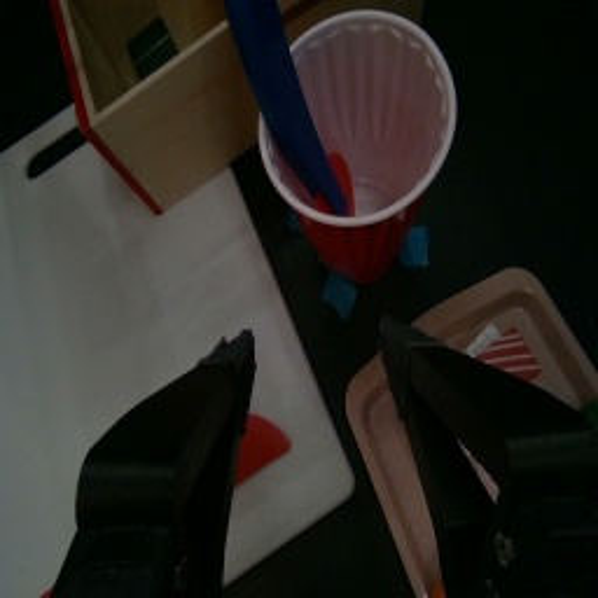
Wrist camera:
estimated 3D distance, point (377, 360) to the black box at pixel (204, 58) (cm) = black box not visible
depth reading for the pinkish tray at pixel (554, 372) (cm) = 23.8
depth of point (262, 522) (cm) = 24.8
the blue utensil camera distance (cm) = 18.6
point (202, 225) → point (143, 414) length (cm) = 23.7
